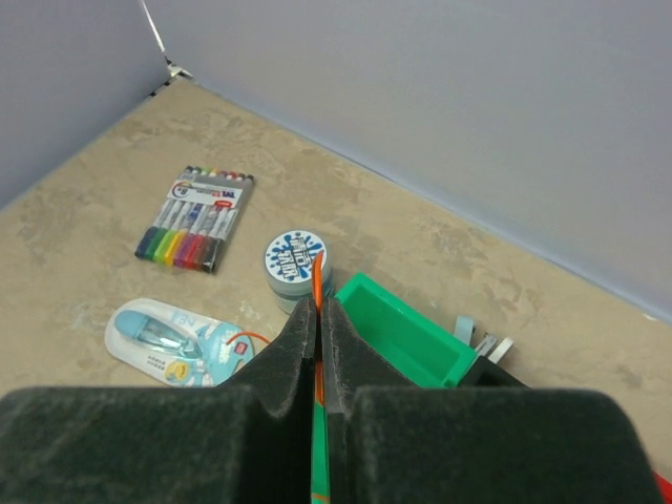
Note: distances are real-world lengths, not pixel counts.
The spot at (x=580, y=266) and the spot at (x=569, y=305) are 47 mm apart.
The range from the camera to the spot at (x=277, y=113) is 627 mm.
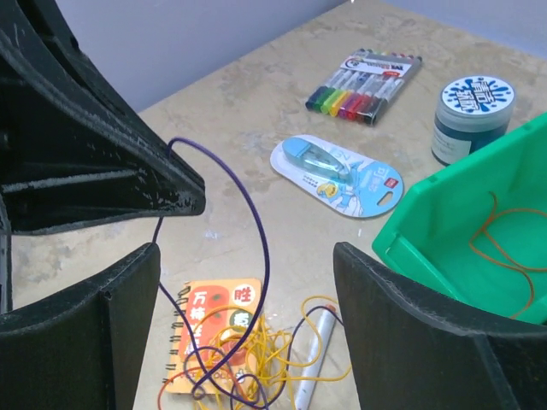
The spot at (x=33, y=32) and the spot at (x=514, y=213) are 376 mm apart.
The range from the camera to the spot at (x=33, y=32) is 112 mm.
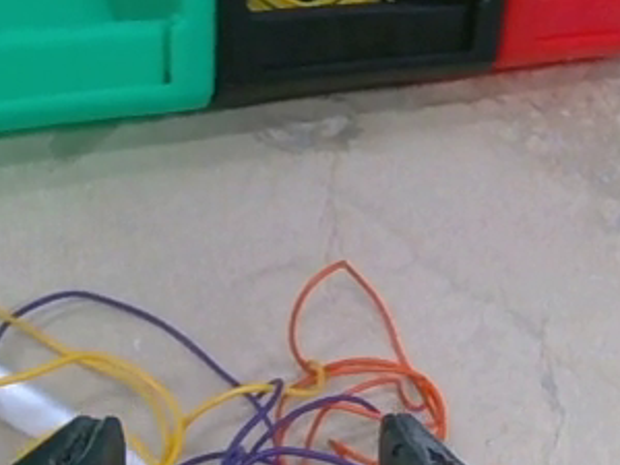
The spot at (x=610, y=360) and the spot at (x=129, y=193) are 191 mm apart.
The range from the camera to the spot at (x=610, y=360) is 340 mm.
